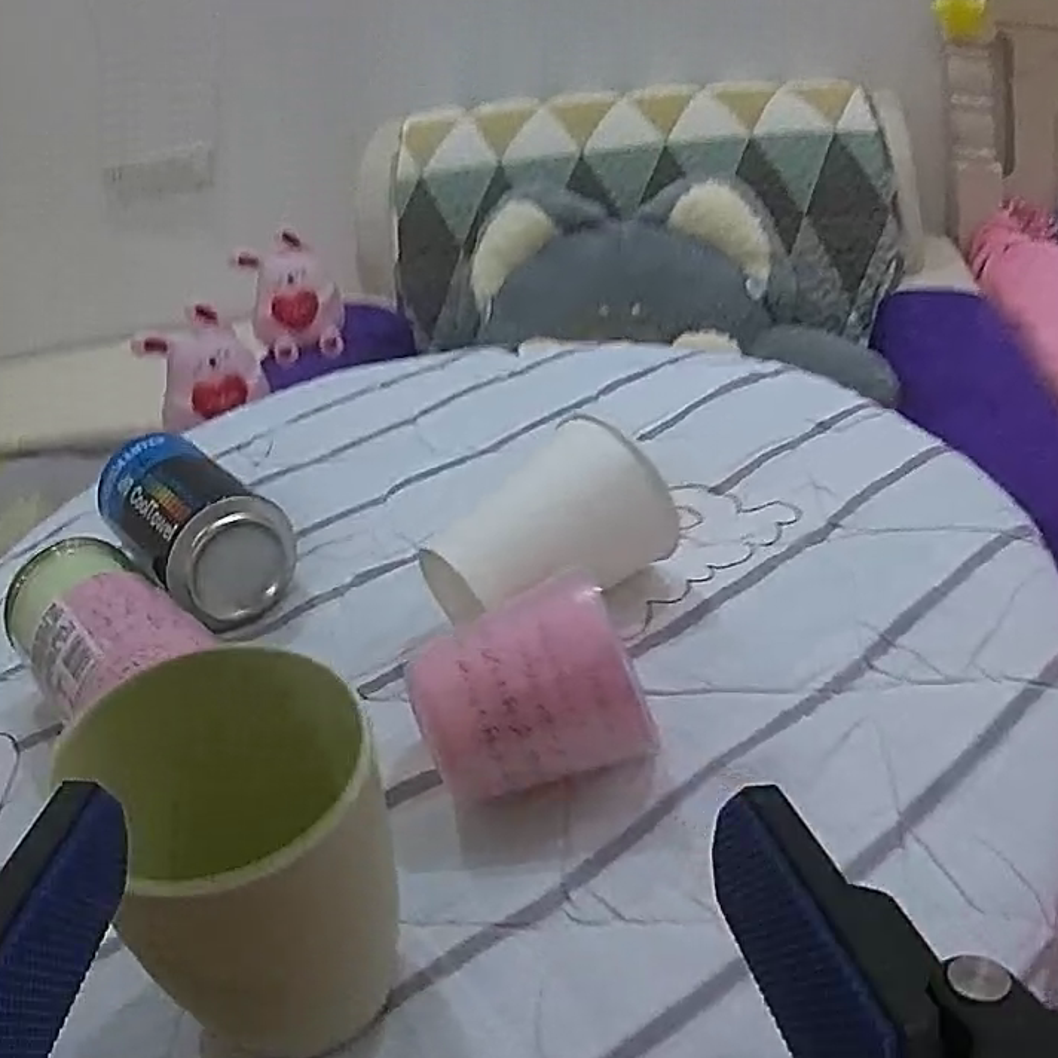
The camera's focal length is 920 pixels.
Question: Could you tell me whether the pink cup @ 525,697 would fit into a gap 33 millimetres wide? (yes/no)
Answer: no

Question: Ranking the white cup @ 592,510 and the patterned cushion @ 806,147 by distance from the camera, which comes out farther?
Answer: the patterned cushion

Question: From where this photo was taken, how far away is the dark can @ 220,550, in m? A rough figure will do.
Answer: 0.39 metres

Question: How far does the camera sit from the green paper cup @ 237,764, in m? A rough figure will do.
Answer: 0.24 metres

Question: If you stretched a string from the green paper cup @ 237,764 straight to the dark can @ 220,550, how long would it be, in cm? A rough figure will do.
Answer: 17 centimetres

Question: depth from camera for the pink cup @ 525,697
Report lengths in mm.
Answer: 273 millimetres

